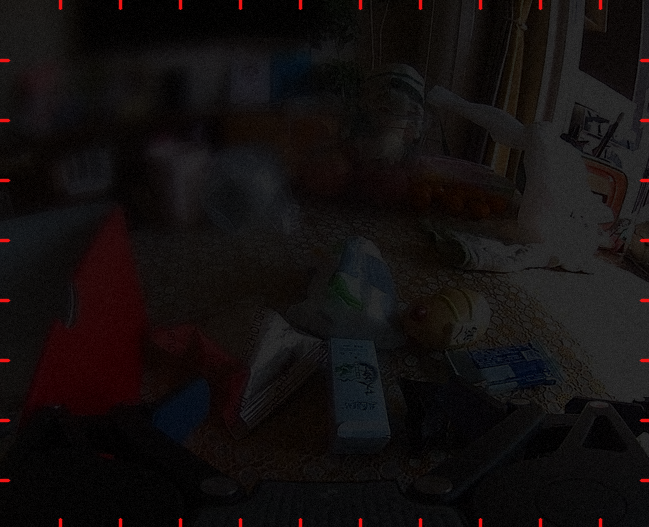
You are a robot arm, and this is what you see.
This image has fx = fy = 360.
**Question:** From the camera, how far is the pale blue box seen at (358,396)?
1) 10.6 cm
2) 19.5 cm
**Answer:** 2) 19.5 cm

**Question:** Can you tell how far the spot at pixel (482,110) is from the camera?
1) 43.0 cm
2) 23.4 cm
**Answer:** 1) 43.0 cm

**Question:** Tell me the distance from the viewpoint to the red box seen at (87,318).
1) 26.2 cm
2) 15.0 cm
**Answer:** 2) 15.0 cm

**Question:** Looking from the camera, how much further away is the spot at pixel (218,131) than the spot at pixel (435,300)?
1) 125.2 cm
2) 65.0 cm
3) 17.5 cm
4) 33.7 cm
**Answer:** 1) 125.2 cm

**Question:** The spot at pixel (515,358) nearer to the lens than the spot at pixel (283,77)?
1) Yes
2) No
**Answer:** 1) Yes

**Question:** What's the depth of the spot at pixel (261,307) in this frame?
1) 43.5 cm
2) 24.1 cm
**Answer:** 2) 24.1 cm

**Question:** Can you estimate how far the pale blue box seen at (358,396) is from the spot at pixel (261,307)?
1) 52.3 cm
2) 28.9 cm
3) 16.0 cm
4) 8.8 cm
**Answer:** 4) 8.8 cm

